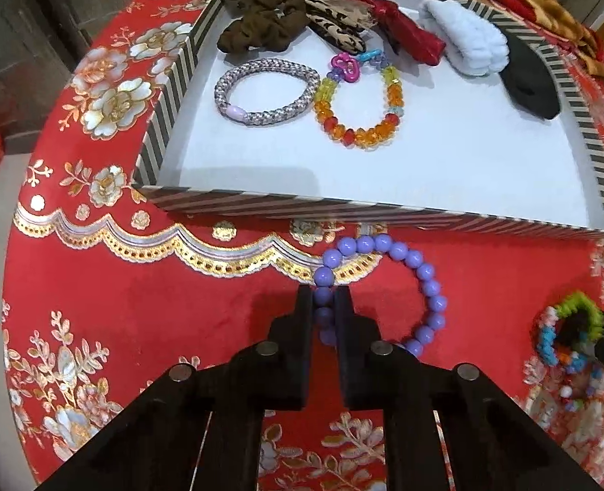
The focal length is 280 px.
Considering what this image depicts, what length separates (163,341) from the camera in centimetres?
12.9

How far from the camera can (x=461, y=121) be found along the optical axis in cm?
15.7

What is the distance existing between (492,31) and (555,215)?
157 millimetres

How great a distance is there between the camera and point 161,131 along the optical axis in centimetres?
12.0

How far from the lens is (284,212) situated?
12.3 centimetres

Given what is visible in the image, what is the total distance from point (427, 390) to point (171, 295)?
12.4 cm

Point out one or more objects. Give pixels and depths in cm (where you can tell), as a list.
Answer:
- striped tray (370, 211): 11.2 cm
- orange bead bracelet (361, 113)
- silver bracelet (263, 99)
- purple bead bracelet (420, 277)

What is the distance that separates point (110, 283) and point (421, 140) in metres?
0.203

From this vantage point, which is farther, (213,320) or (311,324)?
(213,320)

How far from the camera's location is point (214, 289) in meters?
0.135

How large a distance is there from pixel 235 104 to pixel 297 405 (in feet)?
0.521

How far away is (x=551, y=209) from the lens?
0.147 meters

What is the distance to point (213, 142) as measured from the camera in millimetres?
147

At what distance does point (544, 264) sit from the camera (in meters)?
0.141

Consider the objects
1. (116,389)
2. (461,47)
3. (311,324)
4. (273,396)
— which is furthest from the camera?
(461,47)

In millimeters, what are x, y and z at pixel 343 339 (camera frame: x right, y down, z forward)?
(13, 31, 88)

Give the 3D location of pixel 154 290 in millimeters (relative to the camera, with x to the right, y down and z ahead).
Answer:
(-78, 24, 134)

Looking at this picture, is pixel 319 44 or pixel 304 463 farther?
pixel 319 44
